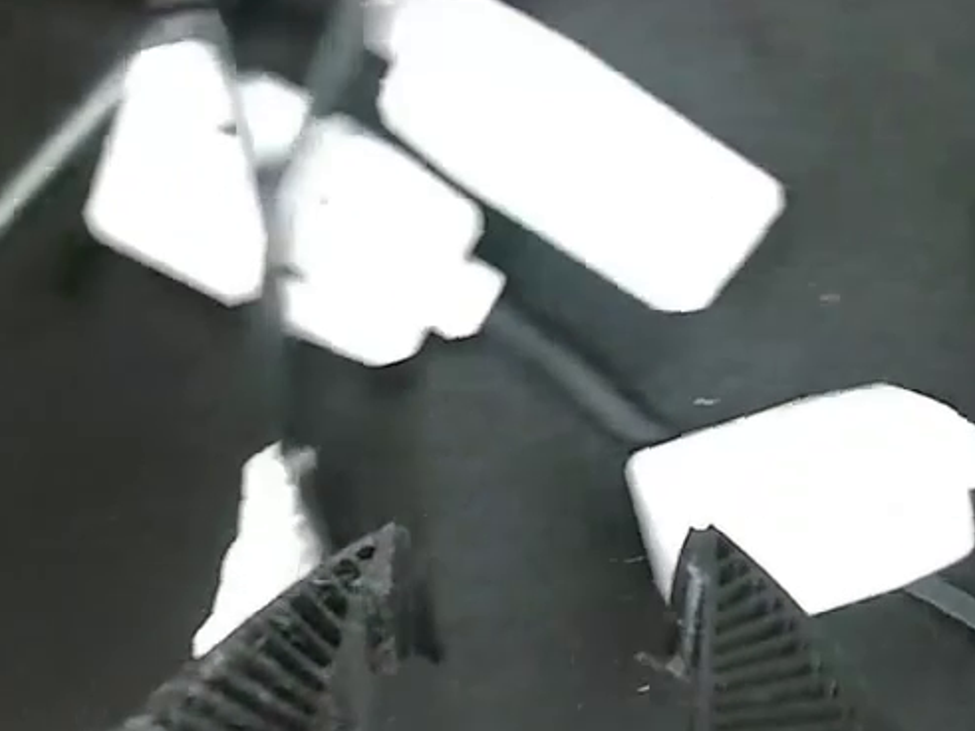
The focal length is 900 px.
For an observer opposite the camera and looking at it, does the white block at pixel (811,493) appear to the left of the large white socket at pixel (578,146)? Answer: yes
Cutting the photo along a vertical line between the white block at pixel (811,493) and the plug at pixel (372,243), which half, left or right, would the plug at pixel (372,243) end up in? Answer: left
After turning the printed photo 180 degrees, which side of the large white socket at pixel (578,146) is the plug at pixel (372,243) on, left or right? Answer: right
